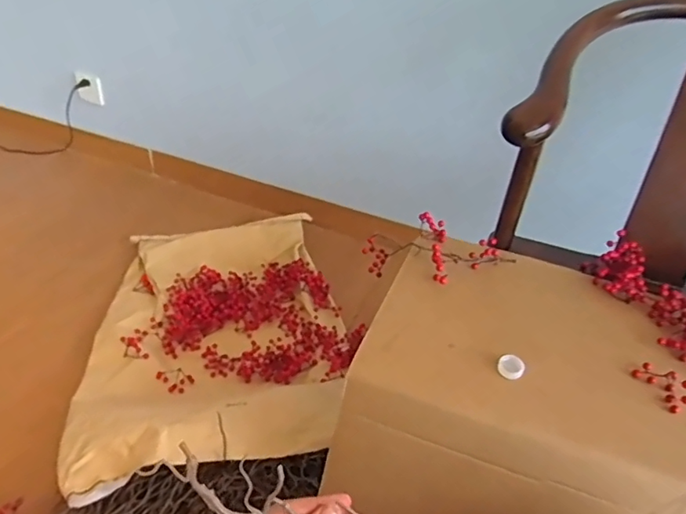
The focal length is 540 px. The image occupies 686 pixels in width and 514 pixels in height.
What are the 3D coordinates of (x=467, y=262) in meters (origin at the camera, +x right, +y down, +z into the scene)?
(0.197, 0.009, 0.846)

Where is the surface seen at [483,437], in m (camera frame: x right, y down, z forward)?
(0.173, 0.222, 0.659)

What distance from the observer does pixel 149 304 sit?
1.248 metres

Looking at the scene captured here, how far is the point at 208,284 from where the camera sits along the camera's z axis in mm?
1343

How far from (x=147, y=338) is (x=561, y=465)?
0.866 meters

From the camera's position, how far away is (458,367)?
71.4 centimetres

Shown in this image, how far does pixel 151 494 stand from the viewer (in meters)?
0.899

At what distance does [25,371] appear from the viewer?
1.386 meters

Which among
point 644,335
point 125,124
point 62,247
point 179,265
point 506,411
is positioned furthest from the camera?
point 125,124

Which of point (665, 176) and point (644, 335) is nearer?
point (644, 335)

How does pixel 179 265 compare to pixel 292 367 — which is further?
pixel 179 265

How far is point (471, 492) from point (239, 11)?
1203 millimetres

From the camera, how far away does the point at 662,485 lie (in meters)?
0.617

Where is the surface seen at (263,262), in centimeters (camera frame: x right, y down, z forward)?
(-20.6, 1.3, 143.3)

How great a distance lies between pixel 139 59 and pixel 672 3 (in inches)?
51.93

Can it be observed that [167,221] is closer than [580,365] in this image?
No

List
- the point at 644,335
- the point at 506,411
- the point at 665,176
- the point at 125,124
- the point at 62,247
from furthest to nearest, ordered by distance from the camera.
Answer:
the point at 125,124 > the point at 62,247 > the point at 665,176 > the point at 644,335 > the point at 506,411

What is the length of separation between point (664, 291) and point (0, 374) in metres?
1.459

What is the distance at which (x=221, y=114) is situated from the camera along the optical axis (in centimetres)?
159.8

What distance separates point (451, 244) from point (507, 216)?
0.103 meters

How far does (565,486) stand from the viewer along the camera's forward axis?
0.640 metres

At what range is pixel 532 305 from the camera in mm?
793

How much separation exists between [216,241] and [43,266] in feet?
1.538
